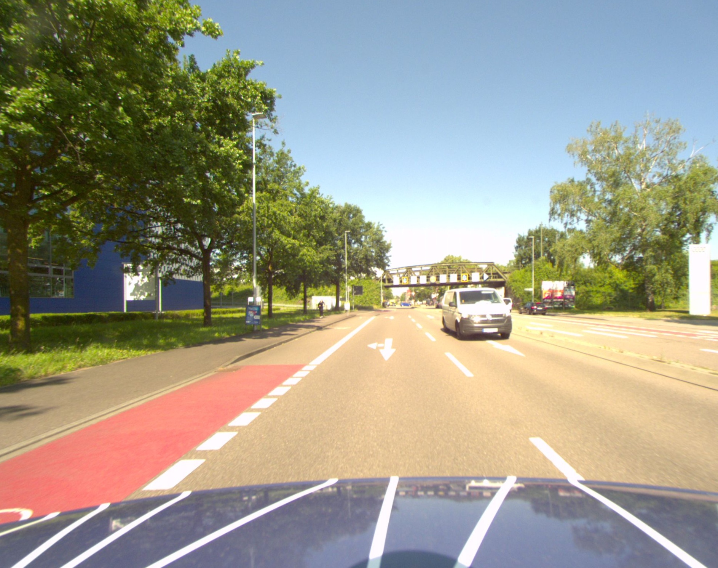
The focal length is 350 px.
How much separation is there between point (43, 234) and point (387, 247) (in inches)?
1297

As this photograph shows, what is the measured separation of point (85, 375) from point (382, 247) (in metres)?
41.8

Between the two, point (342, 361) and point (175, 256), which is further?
point (175, 256)

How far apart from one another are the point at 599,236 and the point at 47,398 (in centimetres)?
3319

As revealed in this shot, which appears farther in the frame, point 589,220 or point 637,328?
point 589,220

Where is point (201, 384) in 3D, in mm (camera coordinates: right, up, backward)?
(-3313, -2149, -7705)

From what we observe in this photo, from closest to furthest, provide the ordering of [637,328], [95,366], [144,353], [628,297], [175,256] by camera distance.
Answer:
[95,366]
[144,353]
[637,328]
[175,256]
[628,297]

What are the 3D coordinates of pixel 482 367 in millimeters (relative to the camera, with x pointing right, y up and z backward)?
(2939, -1962, -7773)

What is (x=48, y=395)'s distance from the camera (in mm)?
6646

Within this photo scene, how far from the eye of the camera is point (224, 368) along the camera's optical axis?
357 inches

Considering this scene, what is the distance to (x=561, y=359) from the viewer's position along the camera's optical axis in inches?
325

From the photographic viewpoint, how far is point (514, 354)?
30.5 ft

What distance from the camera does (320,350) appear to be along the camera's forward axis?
11823 mm

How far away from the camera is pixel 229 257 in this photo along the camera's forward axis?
1080 inches

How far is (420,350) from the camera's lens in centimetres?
1096

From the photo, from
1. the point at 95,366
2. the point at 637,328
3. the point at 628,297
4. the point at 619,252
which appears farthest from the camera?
the point at 628,297

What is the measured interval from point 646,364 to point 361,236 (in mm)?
42264

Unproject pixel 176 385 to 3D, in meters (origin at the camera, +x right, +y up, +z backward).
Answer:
(-3.73, -2.11, -7.52)

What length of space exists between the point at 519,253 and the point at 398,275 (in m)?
27.6

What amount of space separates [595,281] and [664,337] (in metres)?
38.6

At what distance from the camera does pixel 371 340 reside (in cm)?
1422

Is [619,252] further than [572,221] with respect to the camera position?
No

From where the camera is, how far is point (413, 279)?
7034 centimetres
